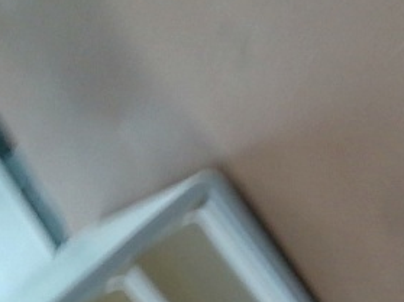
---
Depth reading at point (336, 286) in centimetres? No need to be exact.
36 centimetres
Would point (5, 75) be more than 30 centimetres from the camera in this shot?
yes
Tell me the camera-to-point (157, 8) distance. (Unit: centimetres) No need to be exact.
34 centimetres
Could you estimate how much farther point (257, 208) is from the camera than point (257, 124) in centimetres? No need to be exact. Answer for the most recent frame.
6 centimetres
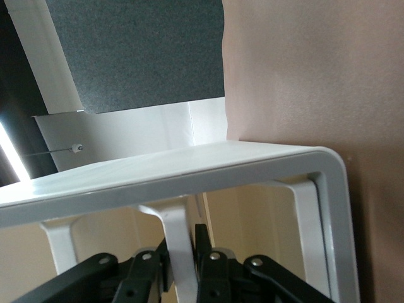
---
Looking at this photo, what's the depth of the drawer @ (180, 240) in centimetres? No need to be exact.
12 centimetres
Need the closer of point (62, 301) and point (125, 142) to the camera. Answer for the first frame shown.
point (62, 301)
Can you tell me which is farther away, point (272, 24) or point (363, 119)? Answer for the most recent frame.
point (272, 24)
